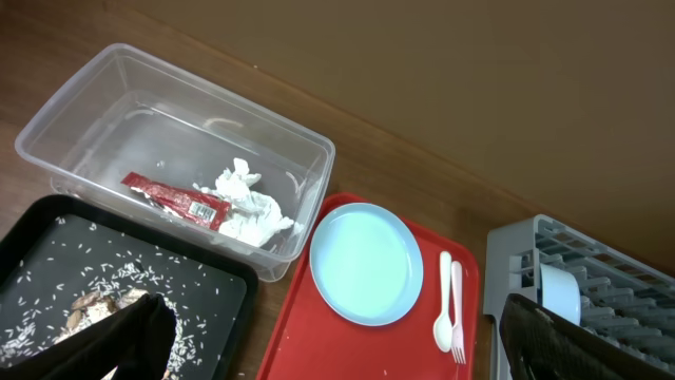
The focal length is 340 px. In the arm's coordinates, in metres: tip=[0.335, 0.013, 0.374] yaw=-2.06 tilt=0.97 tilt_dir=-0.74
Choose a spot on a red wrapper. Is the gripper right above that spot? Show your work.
Red wrapper: at (197, 206)
Going straight down, the gripper lands at: (231, 349)
Error right in the image ≈ -0.067 m
Error up in the image ≈ 0.167 m
Image right, in the arm's axes = (cos(yaw), sin(yaw)) = (cos(-2.06), sin(-2.06)) = (-0.470, -0.883)
Image up, in the arm's axes = (-sin(yaw), cos(yaw)) = (0.883, -0.470)
Move = error right · image right + error up · image up = -0.067 · (-0.470, -0.883) + 0.167 · (0.883, -0.470) = (0.179, -0.019) m
Target = tip + move = (0.335, 0.013) + (0.179, -0.019) = (0.514, -0.006) m
Length of the move = √(0.179² + (-0.019)²) = 0.180 m
Lined up (within 0.02 m)? 0.180 ≥ 0.02, so no
